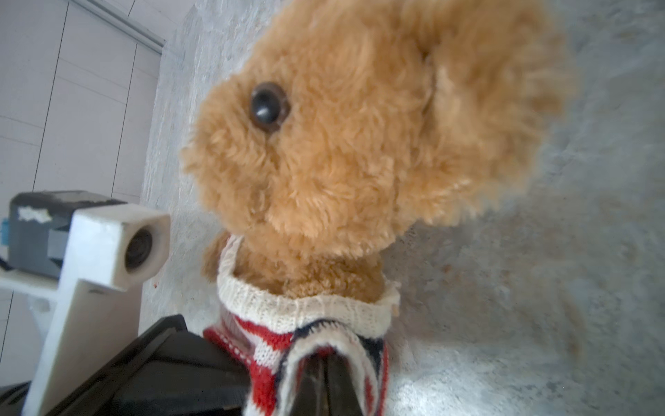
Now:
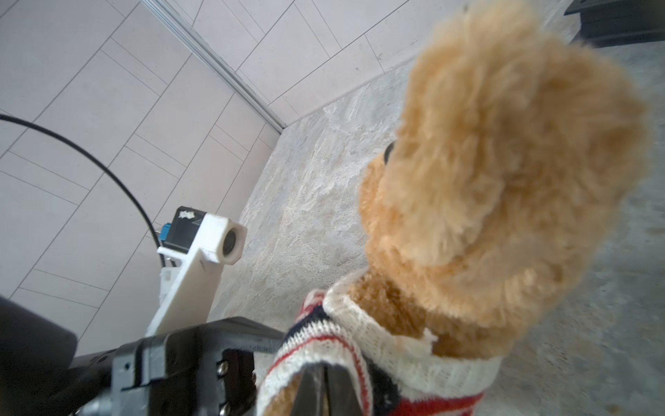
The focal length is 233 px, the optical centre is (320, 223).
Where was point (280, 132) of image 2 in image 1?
[159, 53]
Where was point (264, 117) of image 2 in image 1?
[131, 35]
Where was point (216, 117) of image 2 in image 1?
[56, 46]
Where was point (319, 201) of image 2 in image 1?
hidden
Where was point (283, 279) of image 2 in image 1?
[191, 230]
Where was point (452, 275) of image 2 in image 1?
moved
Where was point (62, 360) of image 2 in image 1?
out of view
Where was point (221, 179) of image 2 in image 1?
[103, 134]
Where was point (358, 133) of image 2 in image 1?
[232, 28]
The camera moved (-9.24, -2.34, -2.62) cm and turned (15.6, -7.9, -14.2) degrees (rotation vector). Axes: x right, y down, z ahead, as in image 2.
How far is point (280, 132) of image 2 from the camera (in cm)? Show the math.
Same point in image 1: (159, 53)
Lens distortion: small, but non-square pixels can throw off triangulation
Depth ≈ 82.2 cm
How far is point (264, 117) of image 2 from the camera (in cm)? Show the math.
Same point in image 1: (131, 35)
Lens distortion: small, but non-square pixels can throw off triangulation
Depth ≈ 77.6 cm
